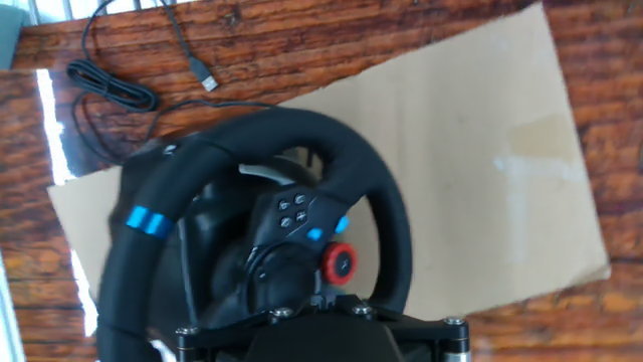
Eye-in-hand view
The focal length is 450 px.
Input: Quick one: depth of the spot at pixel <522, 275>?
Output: Its depth is about 50.8 centimeters.
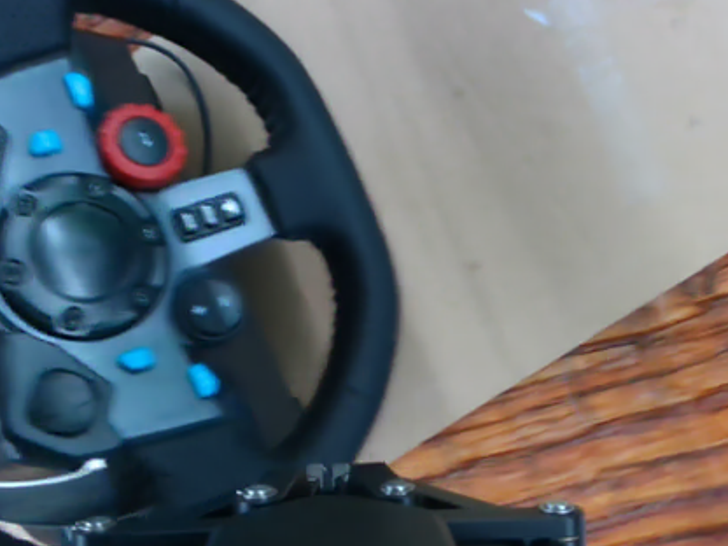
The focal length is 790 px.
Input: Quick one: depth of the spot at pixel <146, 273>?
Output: Its depth is about 32.5 centimeters.
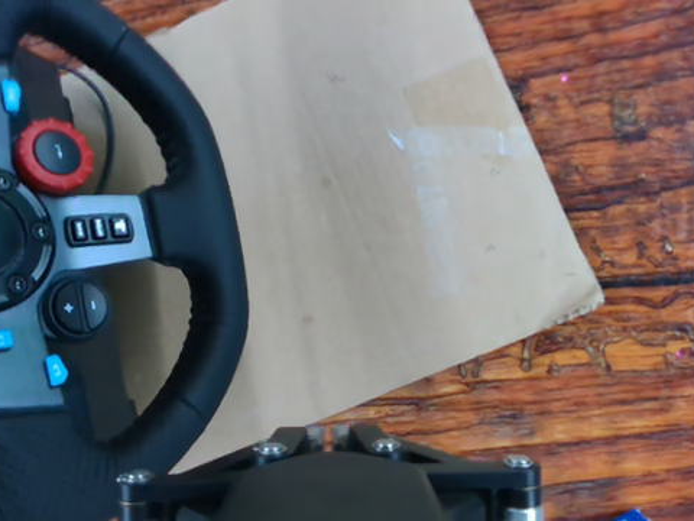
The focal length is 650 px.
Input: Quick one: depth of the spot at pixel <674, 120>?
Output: Its depth is about 44.6 centimeters.
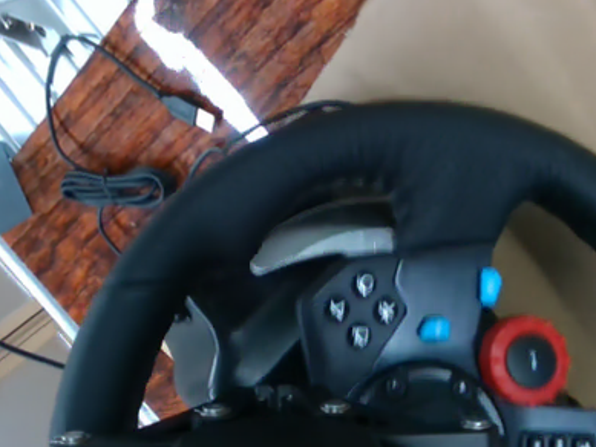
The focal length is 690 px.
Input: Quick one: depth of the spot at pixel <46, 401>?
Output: Its depth is about 206.4 centimeters.
